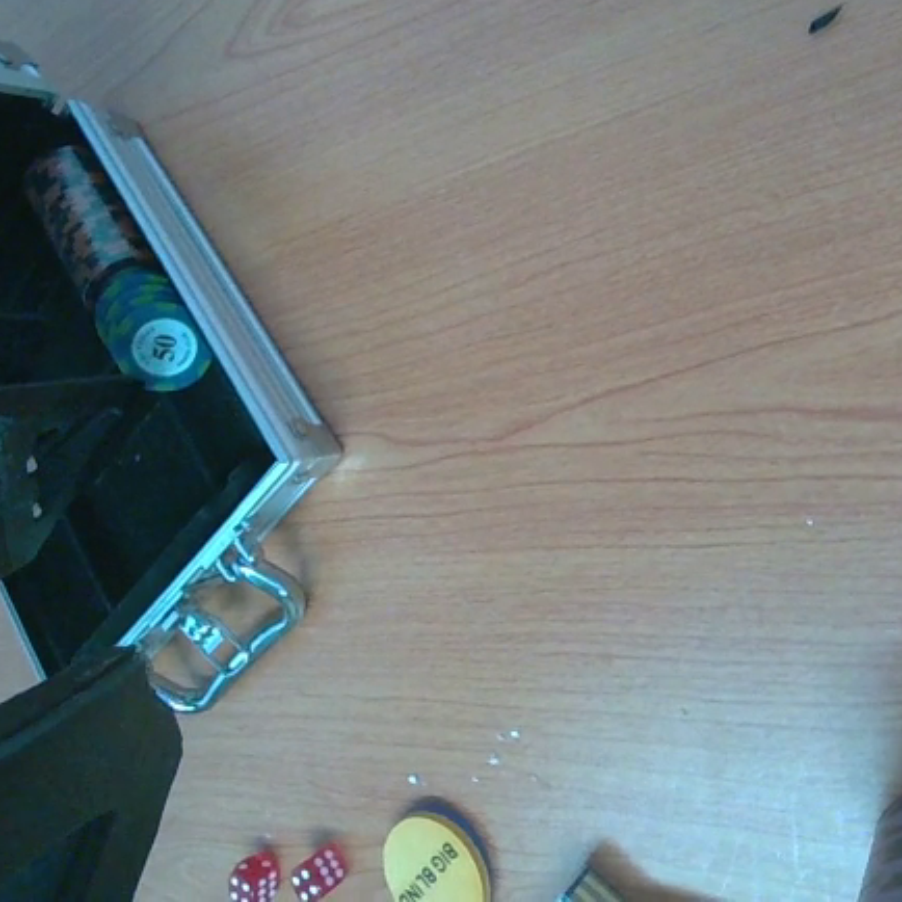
Operator: What's the planar correction from the current tool axis to the red die near (321, 871) in inches?
Robot: left: 3.7; down: 9.9
Operator: Is the case handle to your left, gripper-wise?
Robot: yes
Operator: Along the approach direction, how far is the red die near (321, 871) past the fingertips in inches?
Robot: 5.7
Operator: How far forward of the tool tip is the case handle, along the tool axis in inches?
Robot: 8.1
